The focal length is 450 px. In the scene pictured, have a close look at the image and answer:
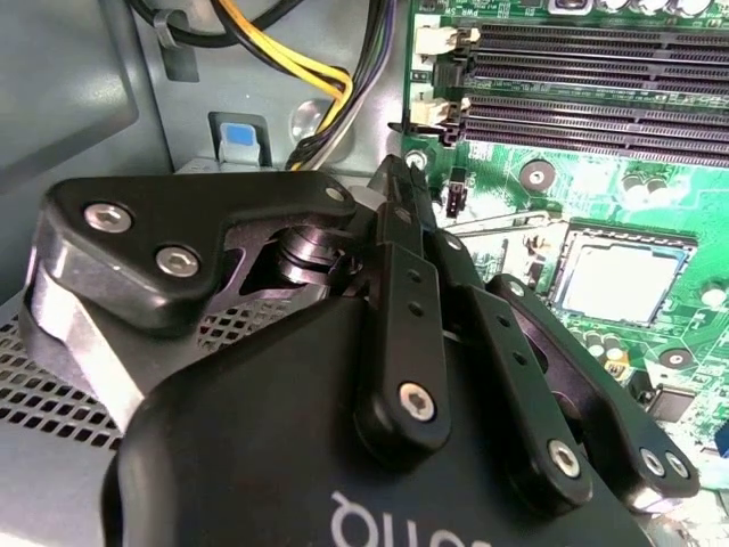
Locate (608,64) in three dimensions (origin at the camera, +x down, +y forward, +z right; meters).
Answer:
(-0.060, 0.129, 0.071)

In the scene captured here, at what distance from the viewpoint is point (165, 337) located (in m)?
0.074

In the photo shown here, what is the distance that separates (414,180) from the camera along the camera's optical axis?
0.521ft

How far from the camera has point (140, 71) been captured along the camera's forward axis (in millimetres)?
180

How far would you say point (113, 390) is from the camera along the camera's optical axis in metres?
0.068

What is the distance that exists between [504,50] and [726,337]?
0.147 meters

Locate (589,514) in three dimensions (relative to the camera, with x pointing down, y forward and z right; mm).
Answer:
(41, 75, 38)

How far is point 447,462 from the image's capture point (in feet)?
0.230

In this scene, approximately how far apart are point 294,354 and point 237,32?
0.260 ft

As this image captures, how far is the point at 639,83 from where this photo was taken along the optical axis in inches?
5.11

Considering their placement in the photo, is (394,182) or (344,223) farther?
(394,182)

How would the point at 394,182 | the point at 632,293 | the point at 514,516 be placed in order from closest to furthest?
the point at 514,516
the point at 394,182
the point at 632,293

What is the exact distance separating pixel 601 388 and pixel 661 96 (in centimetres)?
9.0

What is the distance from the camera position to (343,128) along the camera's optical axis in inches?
6.06

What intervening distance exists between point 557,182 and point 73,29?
173mm

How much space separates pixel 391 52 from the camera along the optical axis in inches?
6.04

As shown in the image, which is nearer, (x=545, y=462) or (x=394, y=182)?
(x=545, y=462)

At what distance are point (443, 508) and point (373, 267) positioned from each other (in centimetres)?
5.5

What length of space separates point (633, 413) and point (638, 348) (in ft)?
0.360

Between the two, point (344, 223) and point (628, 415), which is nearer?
point (628, 415)

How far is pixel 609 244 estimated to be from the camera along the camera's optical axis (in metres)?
0.164

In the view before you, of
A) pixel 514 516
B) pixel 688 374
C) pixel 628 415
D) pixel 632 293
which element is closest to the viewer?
pixel 514 516

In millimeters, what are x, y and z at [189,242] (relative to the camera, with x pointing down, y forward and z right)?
(-5, 79, -30)
